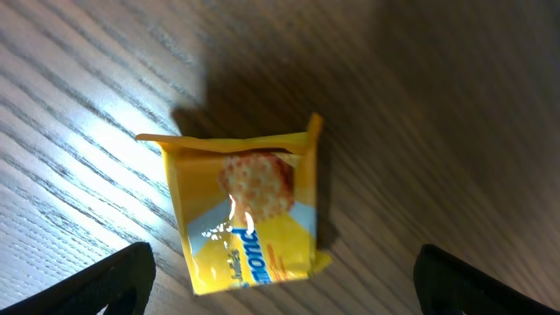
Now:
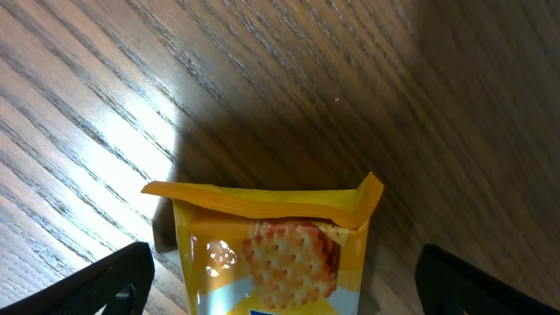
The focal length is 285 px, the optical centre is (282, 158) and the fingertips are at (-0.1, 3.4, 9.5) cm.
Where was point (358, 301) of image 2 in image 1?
[314, 214]
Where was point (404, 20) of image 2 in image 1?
out of view
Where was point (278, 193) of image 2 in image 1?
[245, 139]
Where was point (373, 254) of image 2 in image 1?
[328, 187]
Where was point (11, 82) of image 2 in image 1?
[9, 63]
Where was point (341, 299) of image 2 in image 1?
[300, 212]
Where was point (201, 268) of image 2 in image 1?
[188, 199]
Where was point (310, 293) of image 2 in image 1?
[274, 208]
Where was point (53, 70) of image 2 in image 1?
[45, 49]
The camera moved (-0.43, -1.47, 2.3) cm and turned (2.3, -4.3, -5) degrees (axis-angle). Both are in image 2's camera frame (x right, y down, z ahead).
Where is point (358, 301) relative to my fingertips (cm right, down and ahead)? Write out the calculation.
In image 1: (314, 214)
Lens distortion: small
With the camera's turn undone = (314, 214) rotated by (-2.3, 4.3, 5) degrees = (331, 230)
Disparity in y = 230 - 301 = -71 px
Pixels from centre = 230 - 158 = 72 px
Depth = (focal length * move down - pixels from centre * move ahead) / disparity = (285 * (-1.47) - 72 * 2.3) / (-71) = (-418.95 - 165.6) / (-71) = -584.55 / (-71) = 8.2 cm
Right of the camera = (x - centre x) * depth / focal length = (358 - 282) * 8.2 / 285 = 2.2 cm
Down from the camera = (y - centre y) * depth / focal length = (301 - 158) * 8.2 / 285 = 4.1 cm
Offset = (right, down, depth) - fingertips = (2.2, 4.1, 8.2) - (-0.1, 3.4, 9.5) = (2.3, 0.7, -1.3) cm
Is that point where the fingertips would close? maybe
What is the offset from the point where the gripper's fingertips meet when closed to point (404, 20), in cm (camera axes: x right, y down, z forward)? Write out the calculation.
In image 1: out of view, so can't triangulate
Estimated depth: about 7.8 cm
Right of the camera = (x - centre x) * depth / focal length = (404 - 282) * 7.8 / 285 = 3.3 cm
Down from the camera = (y - centre y) * depth / focal length = (20 - 158) * 7.8 / 285 = -3.8 cm
Offset = (right, down, depth) - fingertips = (3.3, -3.8, 7.8) - (-0.1, 3.4, 9.5) = (3.4, -7.2, -1.7) cm
Is that point where the fingertips would close? no
